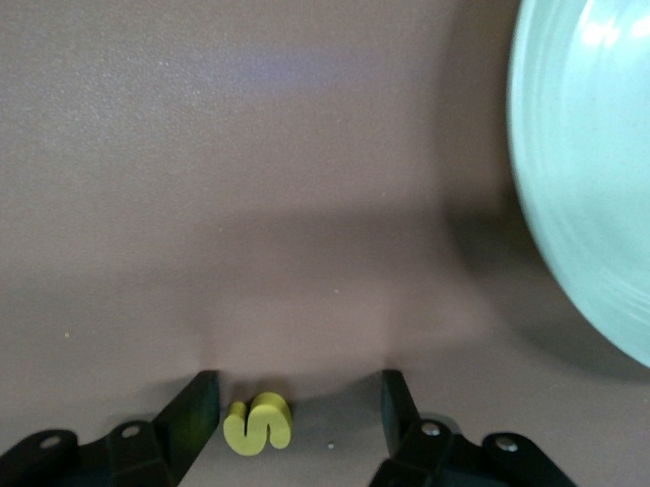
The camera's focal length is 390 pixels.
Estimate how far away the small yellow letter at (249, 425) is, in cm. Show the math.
Actual span ≈ 2.5 cm
Opposite edges: (223, 432), (290, 416)
Span in pixels = √((290 - 223)² + (432 - 416)²) = 69 px
Distance = focal length × actual span / span in pixels = 390 × 2.5 / 69 = 14.1 cm
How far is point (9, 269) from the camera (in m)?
0.139
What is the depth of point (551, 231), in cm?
12.1
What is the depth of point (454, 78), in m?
0.130
